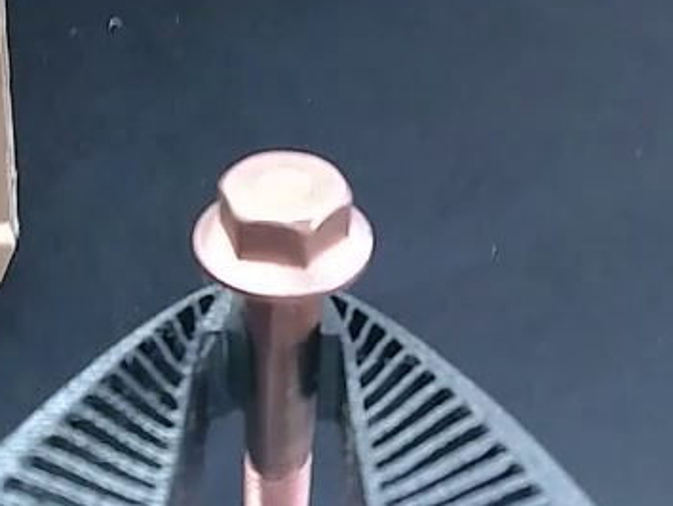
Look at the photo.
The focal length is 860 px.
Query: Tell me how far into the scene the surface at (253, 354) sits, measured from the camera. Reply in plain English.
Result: The surface at (253, 354) sits about 12.3 cm away.
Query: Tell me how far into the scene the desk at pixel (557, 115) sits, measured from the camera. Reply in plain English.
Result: The desk at pixel (557, 115) sits about 44.0 cm away.
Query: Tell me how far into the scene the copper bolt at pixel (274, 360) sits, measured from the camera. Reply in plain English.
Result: The copper bolt at pixel (274, 360) sits about 12.2 cm away.
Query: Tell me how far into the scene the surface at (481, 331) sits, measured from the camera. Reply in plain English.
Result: The surface at (481, 331) sits about 35.6 cm away.
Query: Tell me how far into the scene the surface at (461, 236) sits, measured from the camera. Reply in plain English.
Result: The surface at (461, 236) sits about 37.6 cm away.
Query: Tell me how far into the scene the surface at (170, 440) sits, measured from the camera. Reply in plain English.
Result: The surface at (170, 440) sits about 9.7 cm away.
